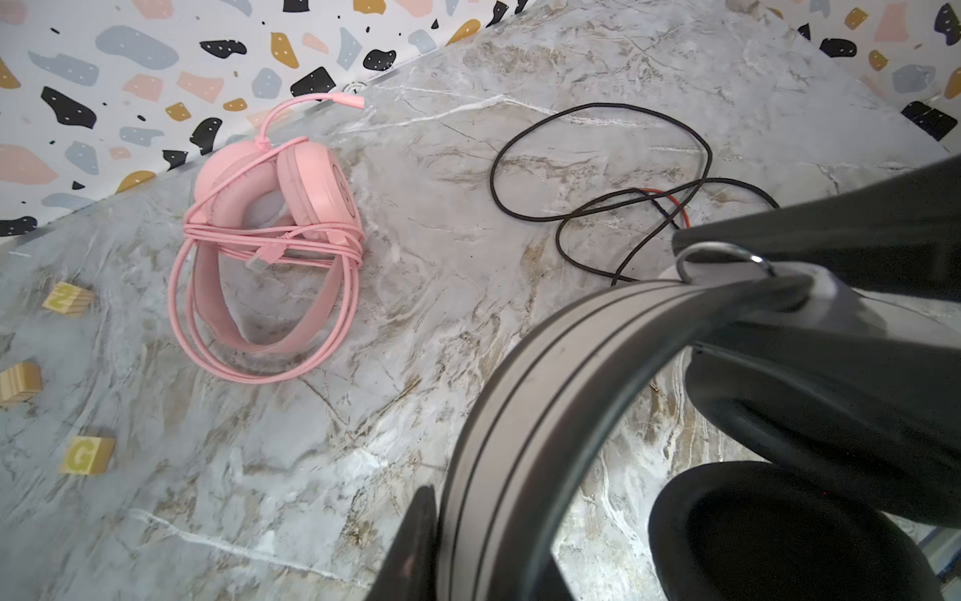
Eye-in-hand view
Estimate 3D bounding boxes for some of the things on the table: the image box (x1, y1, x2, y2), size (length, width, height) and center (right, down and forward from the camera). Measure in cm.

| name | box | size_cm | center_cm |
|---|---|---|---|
| pink headset | [168, 93, 364, 384] | [23.0, 17.6, 9.9] | [-20.3, -4.5, 33.0] |

